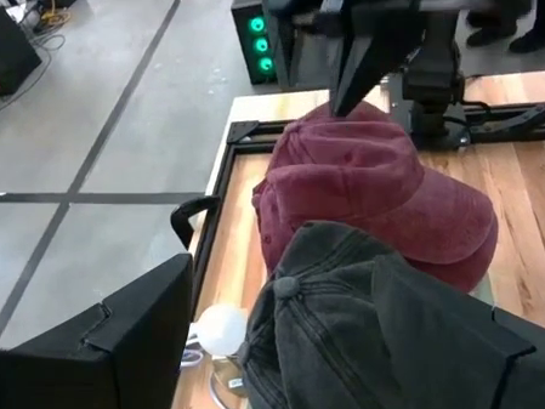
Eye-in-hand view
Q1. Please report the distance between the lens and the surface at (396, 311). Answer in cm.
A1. ~9.3 centimetres

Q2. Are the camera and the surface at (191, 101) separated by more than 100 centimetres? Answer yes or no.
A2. yes

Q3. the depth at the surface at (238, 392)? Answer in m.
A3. ~0.512 metres

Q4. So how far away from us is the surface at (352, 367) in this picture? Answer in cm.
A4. ~20.3 centimetres

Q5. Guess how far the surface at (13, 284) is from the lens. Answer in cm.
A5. ~176.3 centimetres

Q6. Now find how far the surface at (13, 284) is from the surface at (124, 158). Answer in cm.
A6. ~85.4 centimetres

